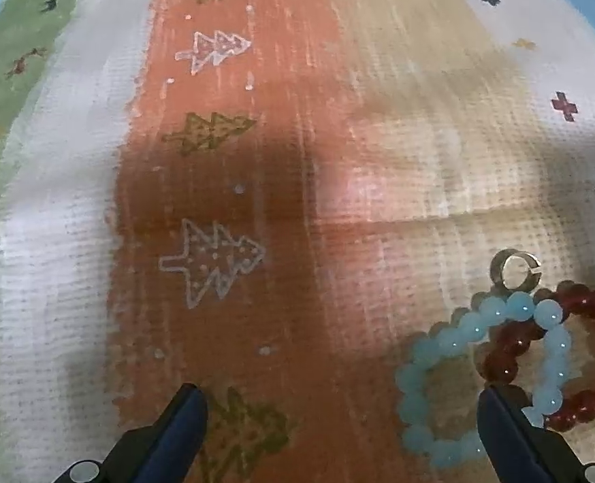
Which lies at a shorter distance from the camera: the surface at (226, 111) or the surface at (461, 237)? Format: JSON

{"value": "surface at (461, 237)"}

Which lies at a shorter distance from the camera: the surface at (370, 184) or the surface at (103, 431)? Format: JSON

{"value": "surface at (103, 431)"}

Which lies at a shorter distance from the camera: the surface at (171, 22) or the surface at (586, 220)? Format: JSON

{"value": "surface at (586, 220)"}

